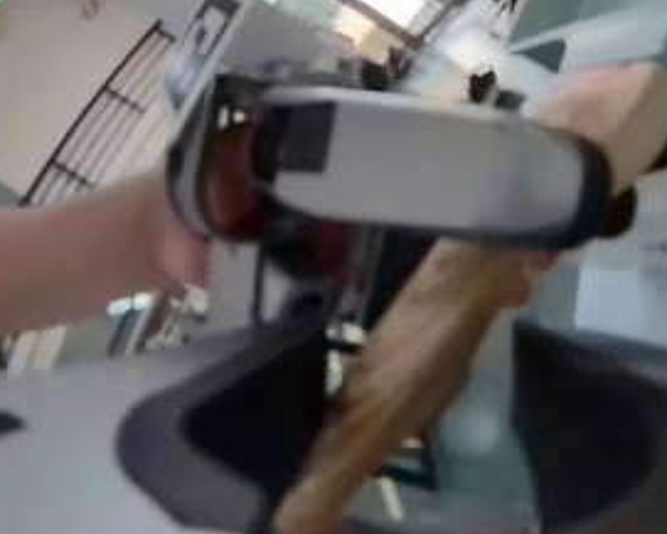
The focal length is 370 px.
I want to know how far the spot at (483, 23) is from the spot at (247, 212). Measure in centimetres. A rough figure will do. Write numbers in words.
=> three hundred thirteen centimetres
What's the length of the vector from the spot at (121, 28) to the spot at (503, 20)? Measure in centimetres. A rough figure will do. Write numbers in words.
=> five hundred eighty-eight centimetres
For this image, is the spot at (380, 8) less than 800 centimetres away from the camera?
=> yep
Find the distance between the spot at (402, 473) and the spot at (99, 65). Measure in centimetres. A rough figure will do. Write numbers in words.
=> six hundred thirty-five centimetres
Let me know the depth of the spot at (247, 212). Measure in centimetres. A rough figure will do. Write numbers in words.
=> fourteen centimetres
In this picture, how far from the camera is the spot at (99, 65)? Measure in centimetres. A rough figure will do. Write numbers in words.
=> four hundred eighty-one centimetres
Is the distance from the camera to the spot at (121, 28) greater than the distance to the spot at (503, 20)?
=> yep
